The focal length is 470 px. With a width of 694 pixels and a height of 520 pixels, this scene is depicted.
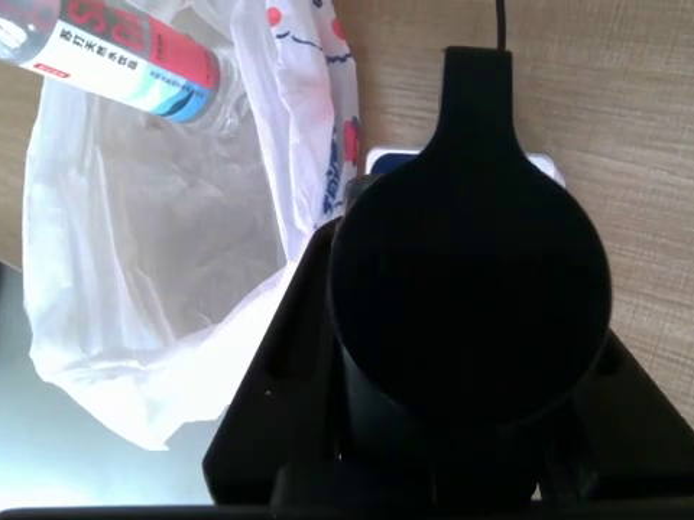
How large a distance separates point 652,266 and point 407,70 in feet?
0.620

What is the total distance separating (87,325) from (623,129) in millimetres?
390

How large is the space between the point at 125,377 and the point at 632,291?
0.304 meters

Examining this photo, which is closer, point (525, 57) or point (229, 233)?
point (525, 57)

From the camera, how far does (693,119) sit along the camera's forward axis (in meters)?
0.230

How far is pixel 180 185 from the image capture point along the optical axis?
0.392 metres

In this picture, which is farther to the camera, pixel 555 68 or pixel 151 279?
pixel 151 279

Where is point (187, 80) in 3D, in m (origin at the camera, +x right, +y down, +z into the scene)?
(-0.103, -0.116, 0.305)

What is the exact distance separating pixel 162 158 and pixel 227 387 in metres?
0.210

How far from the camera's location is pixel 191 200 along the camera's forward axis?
389 mm

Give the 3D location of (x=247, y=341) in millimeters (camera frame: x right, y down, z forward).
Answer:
(-59, 48, 284)

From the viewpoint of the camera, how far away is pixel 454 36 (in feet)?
0.934

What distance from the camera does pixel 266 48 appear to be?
0.929ft

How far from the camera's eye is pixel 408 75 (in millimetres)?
300

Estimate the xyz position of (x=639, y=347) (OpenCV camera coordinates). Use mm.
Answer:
(160, 48, 245)

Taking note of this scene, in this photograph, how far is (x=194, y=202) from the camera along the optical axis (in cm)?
38.8

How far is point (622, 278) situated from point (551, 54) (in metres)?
0.135

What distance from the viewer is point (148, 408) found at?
29.1 centimetres

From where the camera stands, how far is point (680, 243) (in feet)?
0.770

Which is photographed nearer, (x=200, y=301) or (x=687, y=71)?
(x=687, y=71)

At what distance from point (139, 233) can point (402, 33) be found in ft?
0.852
